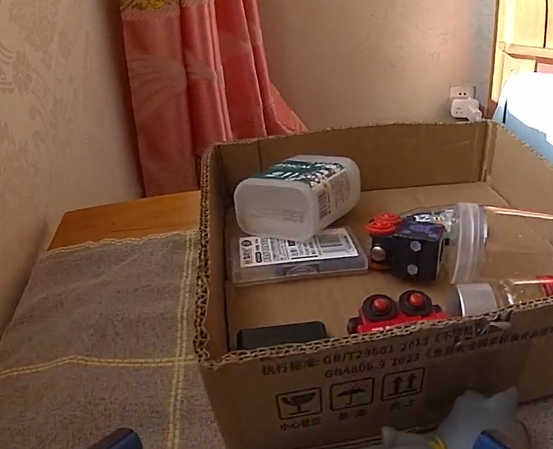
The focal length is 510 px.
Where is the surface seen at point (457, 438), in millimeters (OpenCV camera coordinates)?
(78, 90, 194)

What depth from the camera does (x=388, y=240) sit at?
31.3cm

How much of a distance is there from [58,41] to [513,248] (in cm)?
53.6

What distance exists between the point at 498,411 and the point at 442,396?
0.032 metres

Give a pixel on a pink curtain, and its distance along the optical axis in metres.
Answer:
[191,13], 0.790 metres

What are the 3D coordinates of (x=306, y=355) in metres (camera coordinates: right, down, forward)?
(0.012, 0.053, 0.199)

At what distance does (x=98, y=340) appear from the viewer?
0.315 meters

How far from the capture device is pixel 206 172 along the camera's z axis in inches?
14.26

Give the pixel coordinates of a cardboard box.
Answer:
(450, 361)

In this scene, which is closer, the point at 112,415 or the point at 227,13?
the point at 112,415

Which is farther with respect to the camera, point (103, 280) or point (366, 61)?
point (366, 61)

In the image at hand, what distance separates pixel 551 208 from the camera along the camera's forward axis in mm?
342

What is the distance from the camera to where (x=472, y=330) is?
0.206m

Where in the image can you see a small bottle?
[504, 293]

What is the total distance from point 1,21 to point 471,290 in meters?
0.444

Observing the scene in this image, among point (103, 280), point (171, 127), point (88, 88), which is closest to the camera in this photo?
point (103, 280)

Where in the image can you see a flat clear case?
(297, 259)

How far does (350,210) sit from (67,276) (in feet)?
0.777

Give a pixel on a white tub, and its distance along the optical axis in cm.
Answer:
(297, 194), 33.6 cm

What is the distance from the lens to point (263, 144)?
0.414 metres

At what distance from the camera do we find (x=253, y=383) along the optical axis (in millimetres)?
204

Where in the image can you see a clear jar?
(518, 245)

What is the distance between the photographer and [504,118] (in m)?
1.296
